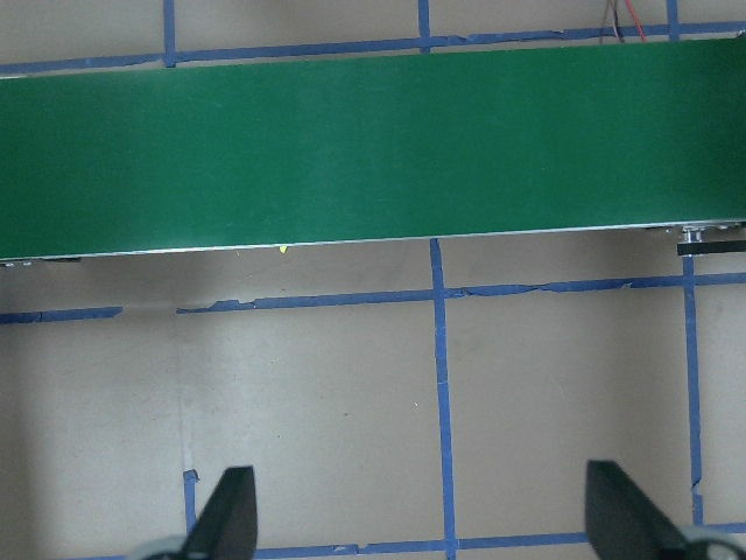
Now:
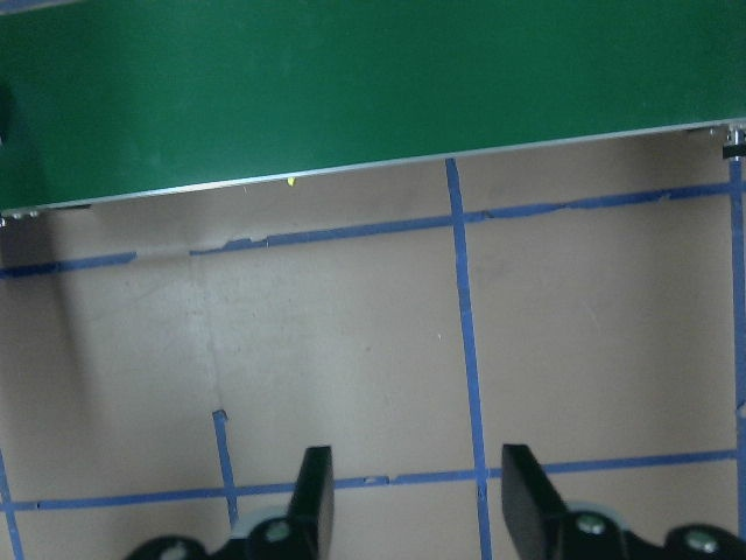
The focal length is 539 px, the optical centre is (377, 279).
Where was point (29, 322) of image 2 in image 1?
[2, 371]
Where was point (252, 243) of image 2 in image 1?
[240, 304]
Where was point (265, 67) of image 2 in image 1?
[272, 144]
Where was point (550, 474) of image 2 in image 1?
[517, 547]
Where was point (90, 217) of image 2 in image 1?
[79, 271]
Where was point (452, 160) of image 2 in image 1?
[436, 240]
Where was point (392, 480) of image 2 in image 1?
[361, 548]
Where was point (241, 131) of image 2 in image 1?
[244, 200]
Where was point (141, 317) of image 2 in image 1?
[120, 372]
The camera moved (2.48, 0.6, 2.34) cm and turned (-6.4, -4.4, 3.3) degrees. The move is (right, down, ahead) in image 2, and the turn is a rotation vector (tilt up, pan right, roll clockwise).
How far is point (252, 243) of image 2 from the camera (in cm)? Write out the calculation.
In image 1: (240, 304)
Lens distortion: small
Corrected for the turn = (240, 304) rotated by (6.4, 4.4, -3.3) degrees = (283, 250)
Disparity in x = 283 - 252 = 31 px
Pixels from centre = 283 - 377 = -94 px
Depth = (focal length × move right - pixels from centre × move ahead) / disparity = (539 × 2.48 - (-94) × 2.34) / 31 = (1336.72 - (-219.96)) / 31 = 1556.68 / 31 = 50.2 cm
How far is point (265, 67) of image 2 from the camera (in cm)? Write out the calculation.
In image 1: (272, 144)
Lens distortion: small
Corrected for the turn = (272, 144) rotated by (6.4, 4.4, -3.3) degrees = (302, 85)
Disparity in x = 302 - 265 = 37 px
Pixels from centre = 302 - 377 = -75 px
Depth = (focal length × move right - pixels from centre × move ahead) / disparity = (539 × 2.48 - (-75) × 2.34) / 37 = (1336.72 - (-175.5)) / 37 = 1512.22 / 37 = 40.9 cm
